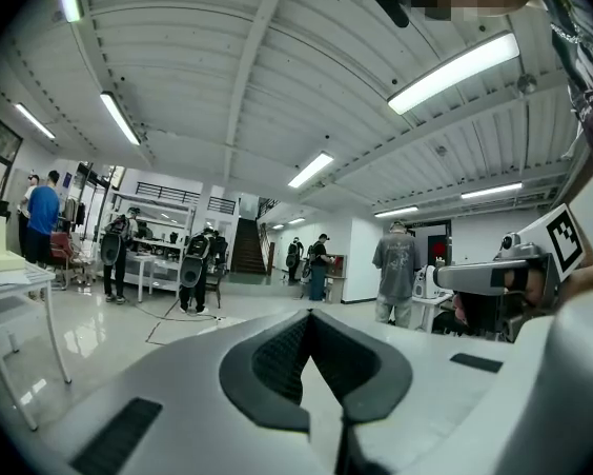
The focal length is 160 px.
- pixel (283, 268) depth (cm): 606
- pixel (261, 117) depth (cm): 181
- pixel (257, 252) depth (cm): 604
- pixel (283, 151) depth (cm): 254
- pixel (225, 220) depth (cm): 751
